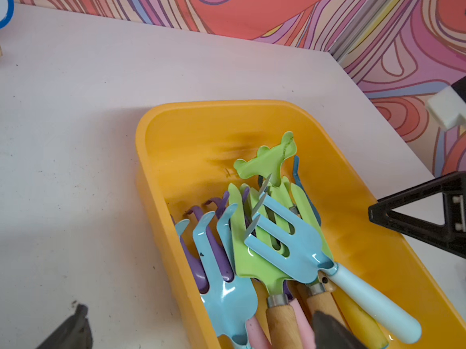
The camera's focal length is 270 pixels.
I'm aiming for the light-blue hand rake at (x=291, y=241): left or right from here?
right
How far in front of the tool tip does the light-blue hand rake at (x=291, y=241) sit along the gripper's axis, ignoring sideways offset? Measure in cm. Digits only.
14.5
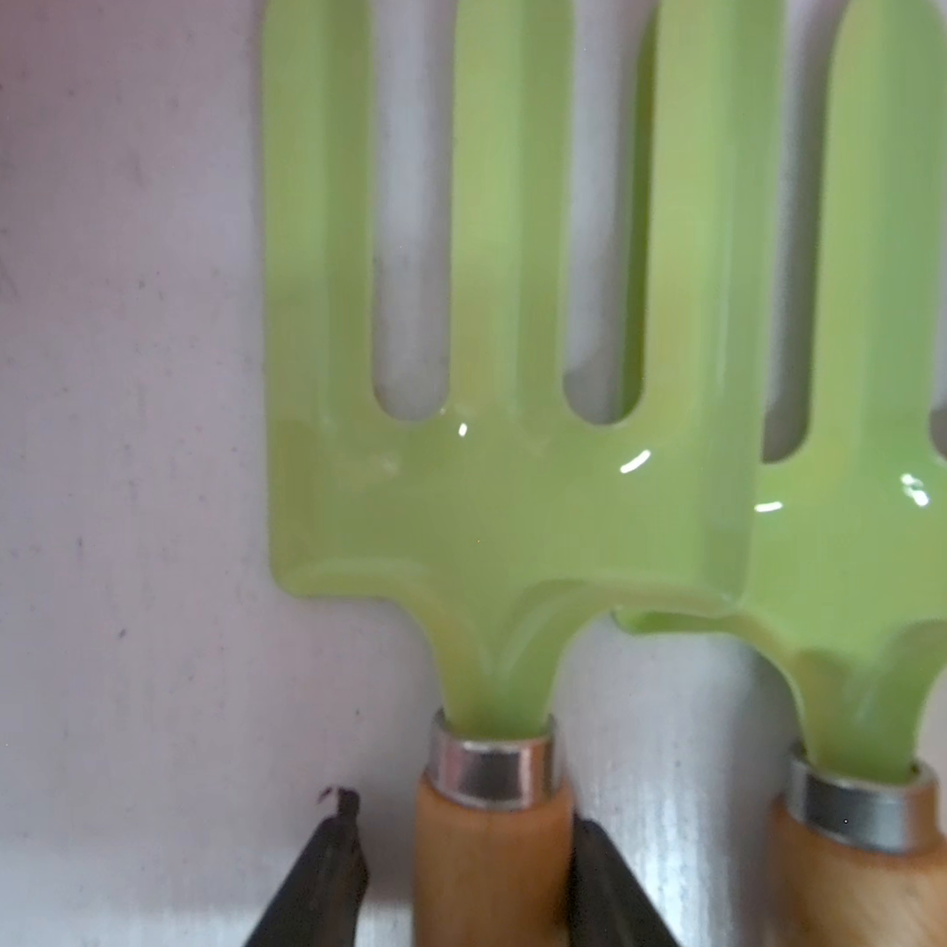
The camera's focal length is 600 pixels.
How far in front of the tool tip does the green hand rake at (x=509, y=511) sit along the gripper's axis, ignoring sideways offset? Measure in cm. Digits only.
1.0
